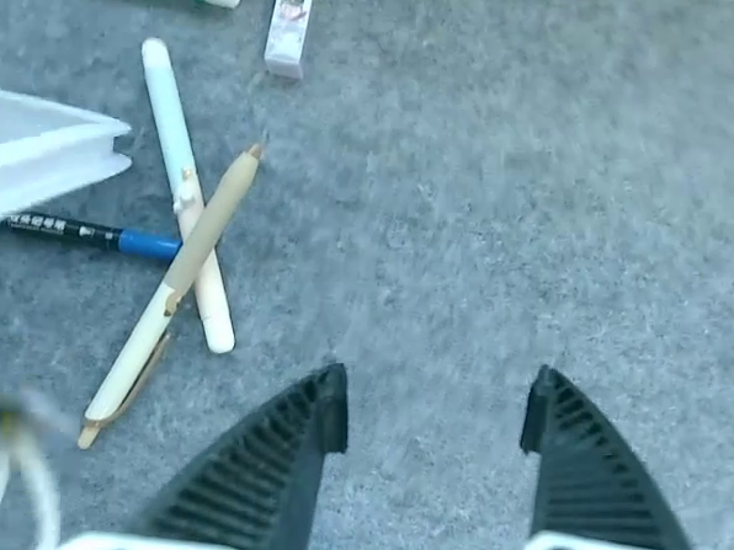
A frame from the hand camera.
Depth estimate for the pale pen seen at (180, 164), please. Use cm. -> Roughly 24.7 cm from the viewpoint.
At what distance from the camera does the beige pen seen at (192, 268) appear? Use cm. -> It's roughly 23.6 cm from the lens.
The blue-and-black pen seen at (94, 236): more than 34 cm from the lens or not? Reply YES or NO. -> NO
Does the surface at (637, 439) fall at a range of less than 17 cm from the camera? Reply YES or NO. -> NO
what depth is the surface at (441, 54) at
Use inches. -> 10.2 in or so.
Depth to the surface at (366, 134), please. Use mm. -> Estimated at 255 mm.
